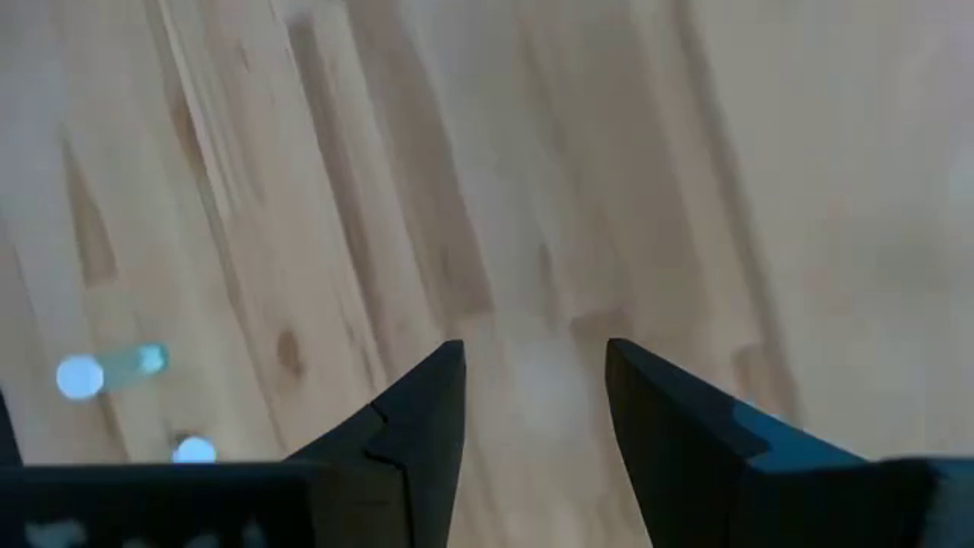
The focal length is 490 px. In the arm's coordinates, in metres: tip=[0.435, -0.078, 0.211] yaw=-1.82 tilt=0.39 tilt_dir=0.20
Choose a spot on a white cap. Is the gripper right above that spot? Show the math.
White cap: pixel (79, 370)
Spot straight below the gripper: (571, 299)
Gap right in the image ≈ -0.301 m
Gap up in the image ≈ -0.046 m
Image right, in the arm's axes = (cos(yaw), sin(yaw)) = (cos(-1.82), sin(-1.82)) = (-0.247, -0.969)
Image up, in the arm's axes = (-sin(yaw), cos(yaw)) = (0.969, -0.247)
Move = gap right × image right + gap up × image up = -0.301 × (-0.247, -0.969) + (-0.046) × (0.969, -0.247) = (0.030, 0.303) m
Goal = tip + move = (0.435, -0.078) + (0.030, 0.303) = (0.465, 0.225) m
Length of the move = √(0.030² + 0.303²) = 0.304 m
Lined up (within 0.02 m)? 0.304 ≥ 0.02, so no
